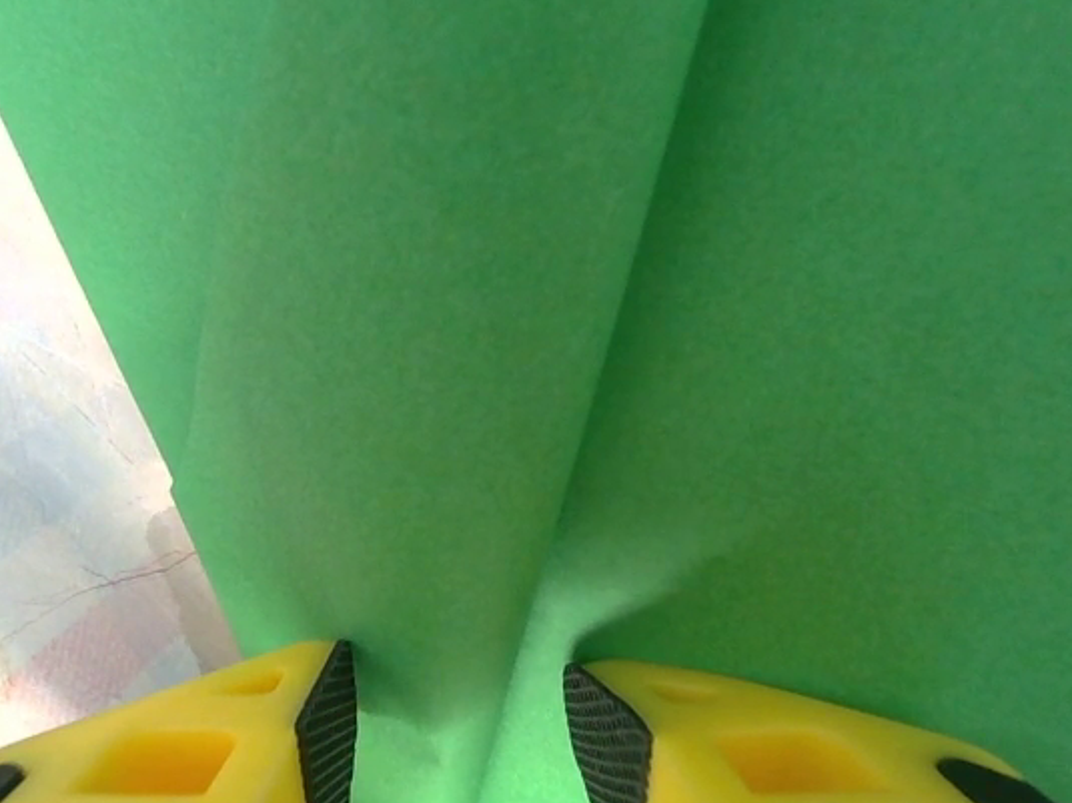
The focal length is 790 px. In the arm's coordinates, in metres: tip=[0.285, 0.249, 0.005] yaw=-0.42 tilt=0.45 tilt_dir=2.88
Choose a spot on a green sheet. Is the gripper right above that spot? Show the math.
Green sheet: pixel (359, 161)
Going straight down, the gripper lands at: (475, 679)
Error right in the image ≈ -0.009 m
Error up in the image ≈ 0.060 m
Image right, in the arm's axes = (cos(yaw), sin(yaw)) = (cos(-0.42), sin(-0.42)) = (0.913, -0.408)
Image up, in the arm's axes = (-sin(yaw), cos(yaw)) = (0.408, 0.913)
Move = error right * image right + error up * image up = -0.009 * (0.913, -0.408) + 0.060 * (0.408, 0.913) = (0.016, 0.058) m
Goal = tip + move = (0.285, 0.249) + (0.016, 0.058) = (0.301, 0.307) m
Distance to move = sqrt(0.016^2 + 0.058^2) = 0.060 m
Lined up (within 0.02 m)? 0.060 >= 0.02, so no
